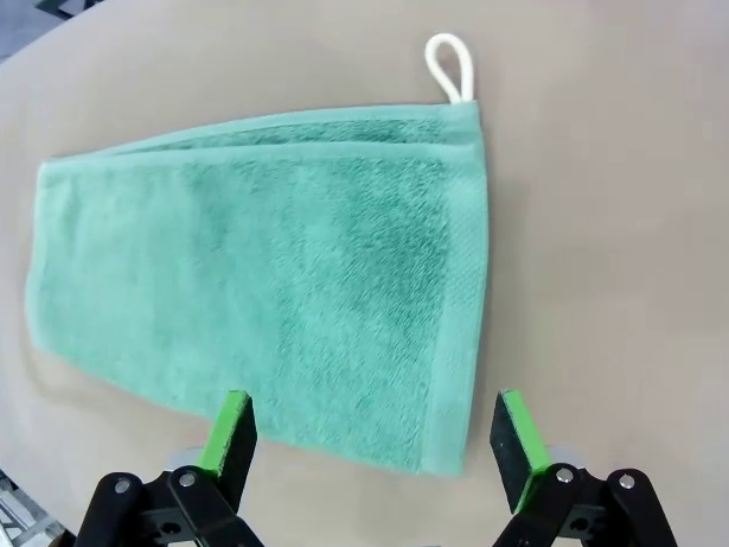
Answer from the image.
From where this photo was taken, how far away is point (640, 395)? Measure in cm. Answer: 17.4
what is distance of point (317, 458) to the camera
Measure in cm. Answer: 24.3
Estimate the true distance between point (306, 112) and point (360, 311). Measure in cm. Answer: 10.4
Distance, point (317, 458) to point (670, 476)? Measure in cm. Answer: 20.8
